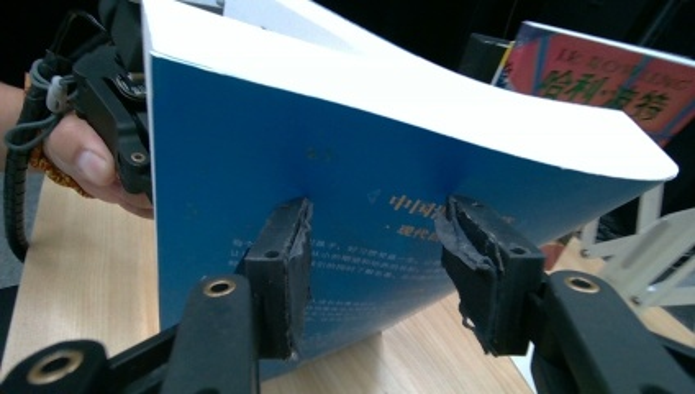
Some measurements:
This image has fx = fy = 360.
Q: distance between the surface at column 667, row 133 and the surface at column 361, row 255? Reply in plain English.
Roughly 0.324 m in a straight line.
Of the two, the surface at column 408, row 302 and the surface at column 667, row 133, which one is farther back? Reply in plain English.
The surface at column 667, row 133 is more distant.
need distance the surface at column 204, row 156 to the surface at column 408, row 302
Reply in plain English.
My estimate is 0.138 m.
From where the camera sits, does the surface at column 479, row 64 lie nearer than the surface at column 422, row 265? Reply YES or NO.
NO
